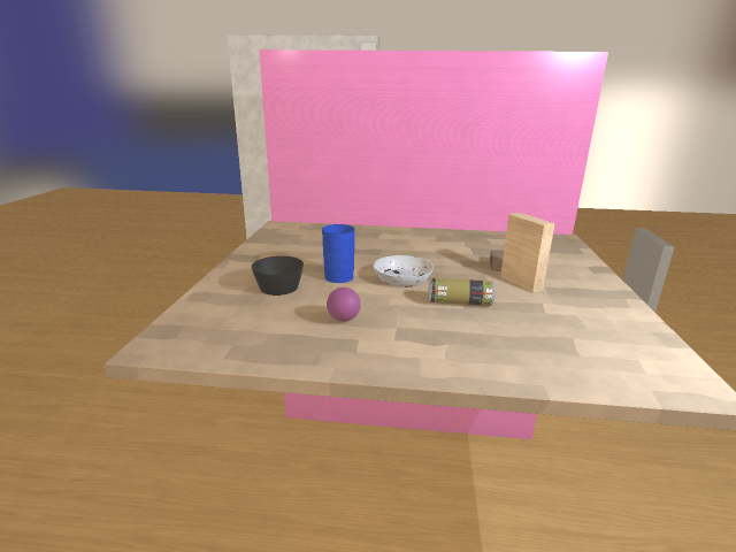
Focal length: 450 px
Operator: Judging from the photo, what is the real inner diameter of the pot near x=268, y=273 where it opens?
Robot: roughly 11.2 cm
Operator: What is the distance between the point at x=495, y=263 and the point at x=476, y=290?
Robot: roughly 22.9 cm
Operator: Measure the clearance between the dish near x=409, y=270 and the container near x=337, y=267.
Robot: roughly 4.6 cm
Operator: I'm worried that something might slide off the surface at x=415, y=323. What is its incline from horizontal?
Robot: roughly 0°
